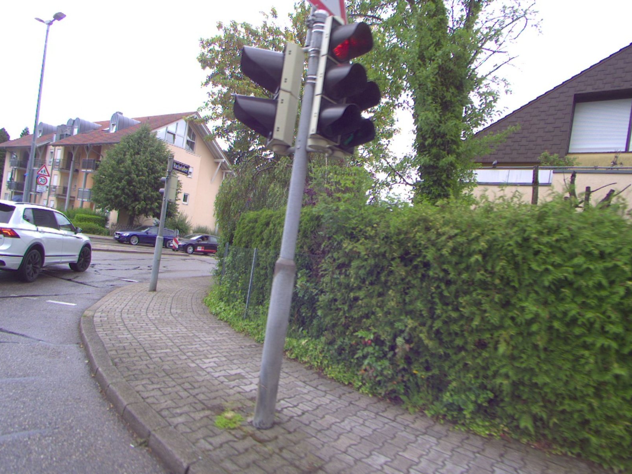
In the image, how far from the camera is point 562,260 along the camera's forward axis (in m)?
3.19

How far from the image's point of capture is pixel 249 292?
6.31 metres

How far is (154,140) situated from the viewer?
32.9 m

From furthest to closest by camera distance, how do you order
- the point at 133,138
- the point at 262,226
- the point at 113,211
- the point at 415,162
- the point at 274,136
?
the point at 113,211, the point at 133,138, the point at 262,226, the point at 415,162, the point at 274,136

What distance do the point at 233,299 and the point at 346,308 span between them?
11.6 feet

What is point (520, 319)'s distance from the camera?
3302 millimetres

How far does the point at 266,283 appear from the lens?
22.7 ft

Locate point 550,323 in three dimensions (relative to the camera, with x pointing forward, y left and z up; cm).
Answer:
(316, -190, -67)

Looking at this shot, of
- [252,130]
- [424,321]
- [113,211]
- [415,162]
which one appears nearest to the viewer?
[252,130]

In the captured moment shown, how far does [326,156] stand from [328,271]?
2.28m

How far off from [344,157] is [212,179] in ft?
141

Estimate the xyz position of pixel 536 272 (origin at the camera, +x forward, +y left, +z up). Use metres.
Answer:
(3.22, -1.81, -0.28)

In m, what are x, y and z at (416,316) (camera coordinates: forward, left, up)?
(3.75, -0.97, -0.74)

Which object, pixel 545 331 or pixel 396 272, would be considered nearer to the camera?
pixel 545 331

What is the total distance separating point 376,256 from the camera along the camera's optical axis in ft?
13.6

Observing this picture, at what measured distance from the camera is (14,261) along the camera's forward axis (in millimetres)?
7768

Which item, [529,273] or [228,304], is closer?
[529,273]

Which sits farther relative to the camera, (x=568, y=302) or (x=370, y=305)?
(x=370, y=305)

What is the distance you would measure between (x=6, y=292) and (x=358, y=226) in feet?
23.2

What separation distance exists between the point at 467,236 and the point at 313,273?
2.67m

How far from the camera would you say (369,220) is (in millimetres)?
4357

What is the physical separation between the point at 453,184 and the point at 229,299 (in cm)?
463

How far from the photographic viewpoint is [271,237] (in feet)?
22.6
